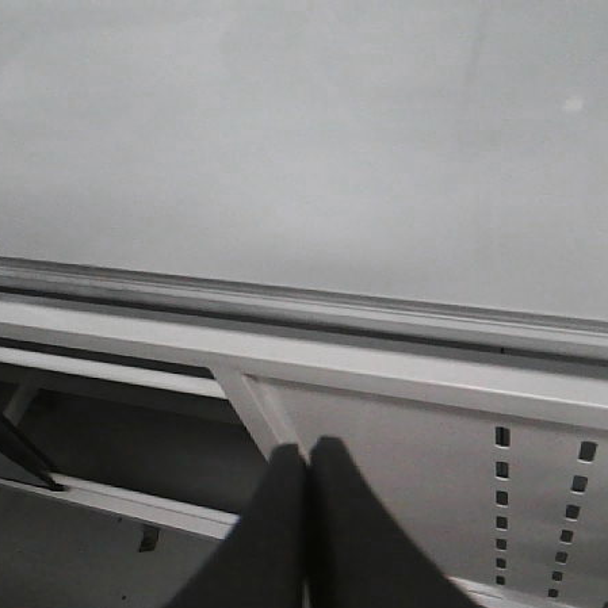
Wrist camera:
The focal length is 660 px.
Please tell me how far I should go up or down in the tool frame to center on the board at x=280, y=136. Up by 4.9 cm
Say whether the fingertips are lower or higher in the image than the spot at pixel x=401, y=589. Higher
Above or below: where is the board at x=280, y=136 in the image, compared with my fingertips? Above
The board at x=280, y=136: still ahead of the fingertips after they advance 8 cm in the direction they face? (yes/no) Yes
